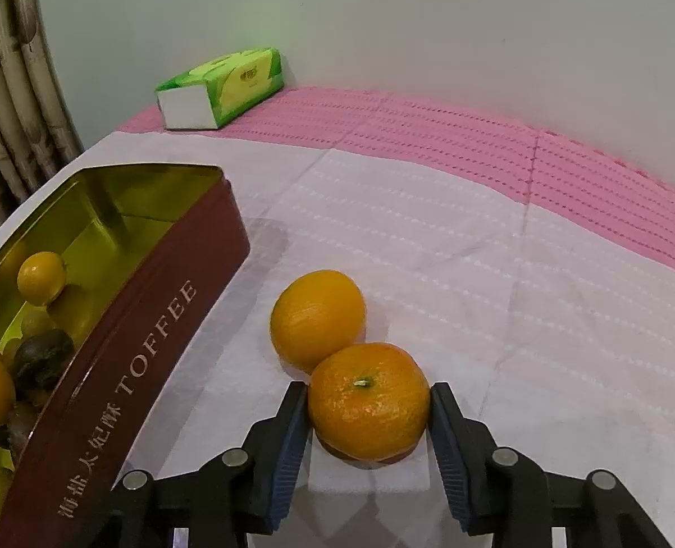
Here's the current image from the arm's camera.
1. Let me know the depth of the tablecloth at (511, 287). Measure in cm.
Somewhere near 15.4 centimetres.
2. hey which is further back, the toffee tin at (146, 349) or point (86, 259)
My answer is point (86, 259).
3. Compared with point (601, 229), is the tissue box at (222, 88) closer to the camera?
No.
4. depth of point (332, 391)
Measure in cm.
It's 9.9 centimetres away.
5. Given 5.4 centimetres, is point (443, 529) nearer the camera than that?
No.
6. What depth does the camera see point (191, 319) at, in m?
That's 0.152 metres.
